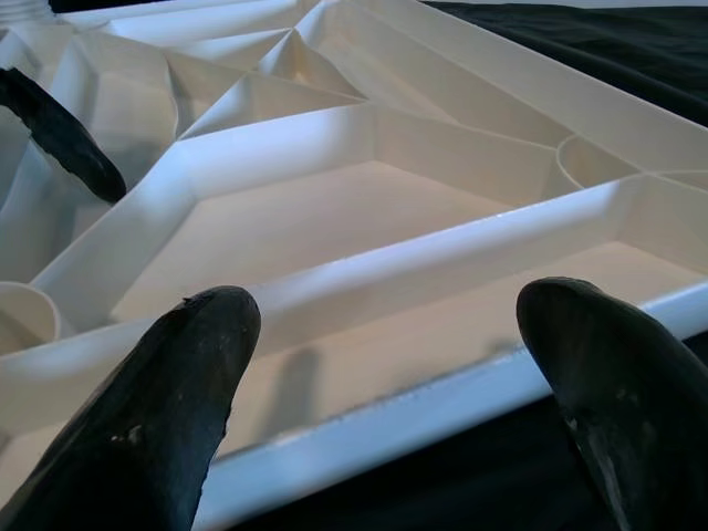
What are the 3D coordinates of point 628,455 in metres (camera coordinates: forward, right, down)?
(0.065, 0.040, 0.029)

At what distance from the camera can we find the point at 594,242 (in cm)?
18.9

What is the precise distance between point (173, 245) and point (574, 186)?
0.18 metres

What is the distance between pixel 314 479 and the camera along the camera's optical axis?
11.9cm

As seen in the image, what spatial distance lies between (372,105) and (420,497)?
7.93 inches

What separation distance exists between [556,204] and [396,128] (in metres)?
0.11

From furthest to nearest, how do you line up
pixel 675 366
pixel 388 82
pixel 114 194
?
1. pixel 388 82
2. pixel 114 194
3. pixel 675 366

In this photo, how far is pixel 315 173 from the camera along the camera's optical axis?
0.25 metres

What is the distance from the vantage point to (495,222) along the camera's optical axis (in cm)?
16.3

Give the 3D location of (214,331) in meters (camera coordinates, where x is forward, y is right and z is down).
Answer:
(0.081, -0.026, 0.014)

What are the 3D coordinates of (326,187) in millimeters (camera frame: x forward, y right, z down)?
(244, -15, -38)

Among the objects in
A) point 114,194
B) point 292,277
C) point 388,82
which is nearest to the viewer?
point 292,277

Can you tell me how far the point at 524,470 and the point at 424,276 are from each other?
7.0cm

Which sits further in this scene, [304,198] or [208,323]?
[304,198]

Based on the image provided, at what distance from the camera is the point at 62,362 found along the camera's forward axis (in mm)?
127

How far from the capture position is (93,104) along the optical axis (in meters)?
0.31

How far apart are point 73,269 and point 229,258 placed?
61 mm

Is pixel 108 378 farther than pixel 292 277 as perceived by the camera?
No

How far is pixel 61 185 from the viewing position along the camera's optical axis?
22.9 cm

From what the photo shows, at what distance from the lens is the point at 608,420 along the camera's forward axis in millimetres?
69

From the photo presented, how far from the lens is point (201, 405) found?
73 millimetres

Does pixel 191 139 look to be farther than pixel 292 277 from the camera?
Yes
